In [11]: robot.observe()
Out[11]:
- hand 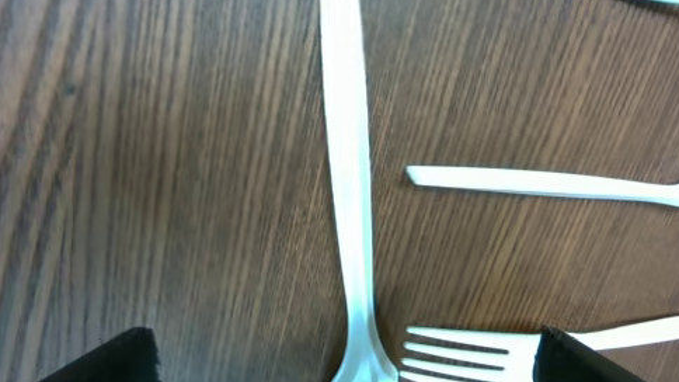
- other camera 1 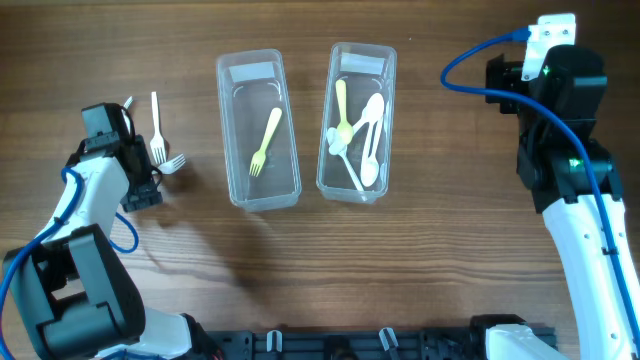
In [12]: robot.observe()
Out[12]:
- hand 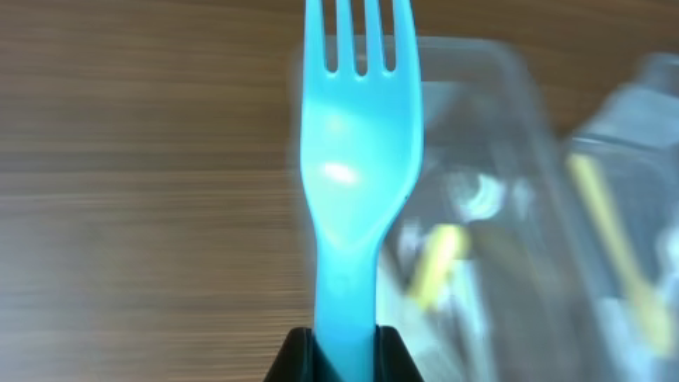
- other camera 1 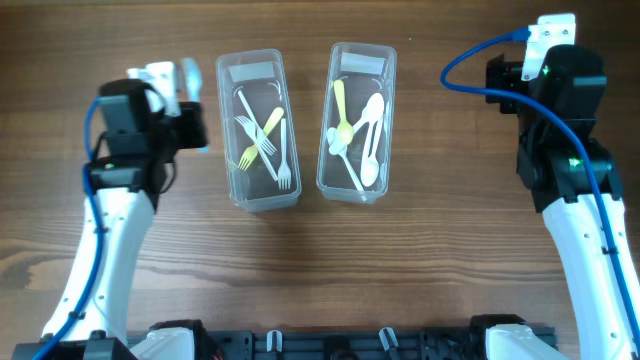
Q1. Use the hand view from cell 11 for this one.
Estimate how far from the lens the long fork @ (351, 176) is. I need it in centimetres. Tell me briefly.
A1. 12.7 cm or so.

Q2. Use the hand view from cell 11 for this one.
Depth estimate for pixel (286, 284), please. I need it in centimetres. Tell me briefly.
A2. It's roughly 13.3 cm from the lens.

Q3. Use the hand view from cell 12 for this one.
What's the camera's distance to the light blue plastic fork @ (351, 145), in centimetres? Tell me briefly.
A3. Its depth is about 9.9 cm.

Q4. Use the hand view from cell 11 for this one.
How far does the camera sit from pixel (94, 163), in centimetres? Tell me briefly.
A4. Its depth is about 10.8 cm.

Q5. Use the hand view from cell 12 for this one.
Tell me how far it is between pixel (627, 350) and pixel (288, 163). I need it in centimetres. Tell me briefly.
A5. I'd say 27.4 cm.

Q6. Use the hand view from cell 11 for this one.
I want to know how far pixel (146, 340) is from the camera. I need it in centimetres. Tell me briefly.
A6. Roughly 9.2 cm.

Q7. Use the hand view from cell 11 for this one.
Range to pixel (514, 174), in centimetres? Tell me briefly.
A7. 14.6 cm, roughly.

